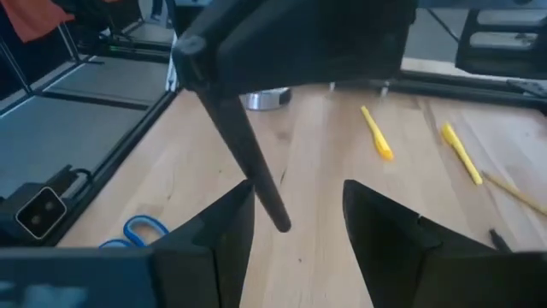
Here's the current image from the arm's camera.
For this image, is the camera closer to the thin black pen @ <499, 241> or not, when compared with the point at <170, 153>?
Yes.

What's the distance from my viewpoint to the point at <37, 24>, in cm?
182.2 cm.

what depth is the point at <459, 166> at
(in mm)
419 mm.

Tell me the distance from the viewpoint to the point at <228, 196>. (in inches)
3.6 in.

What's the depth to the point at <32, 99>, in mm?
1857 mm.

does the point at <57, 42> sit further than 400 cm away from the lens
No.

